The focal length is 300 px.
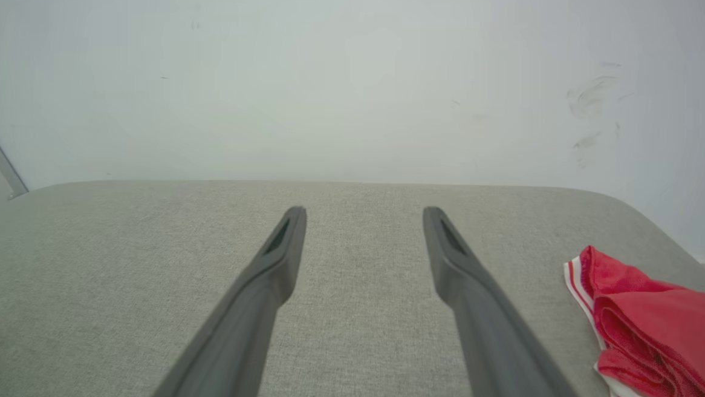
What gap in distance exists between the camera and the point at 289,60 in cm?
57.2

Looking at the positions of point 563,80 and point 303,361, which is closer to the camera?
point 303,361

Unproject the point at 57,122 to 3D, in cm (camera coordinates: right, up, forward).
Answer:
(-74.7, 19.2, 74.3)

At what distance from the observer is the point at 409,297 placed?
0.274m

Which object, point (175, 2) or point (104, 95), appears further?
point (104, 95)

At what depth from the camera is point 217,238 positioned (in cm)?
37.1

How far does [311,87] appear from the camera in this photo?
0.591m

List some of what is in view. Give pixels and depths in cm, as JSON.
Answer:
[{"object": "garment", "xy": [660, 328], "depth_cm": 18.5}]

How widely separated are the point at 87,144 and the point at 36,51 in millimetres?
228

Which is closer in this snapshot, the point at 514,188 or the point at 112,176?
the point at 514,188

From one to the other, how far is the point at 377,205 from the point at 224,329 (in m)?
0.363

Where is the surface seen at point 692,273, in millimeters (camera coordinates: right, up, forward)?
(369, -82, 292)

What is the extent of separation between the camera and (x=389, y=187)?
47.8 cm

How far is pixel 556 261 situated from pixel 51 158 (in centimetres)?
117.1

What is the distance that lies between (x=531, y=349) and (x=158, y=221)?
470mm

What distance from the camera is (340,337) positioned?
9.63 inches

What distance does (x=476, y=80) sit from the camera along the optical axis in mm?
535

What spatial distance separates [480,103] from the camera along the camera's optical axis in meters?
0.552
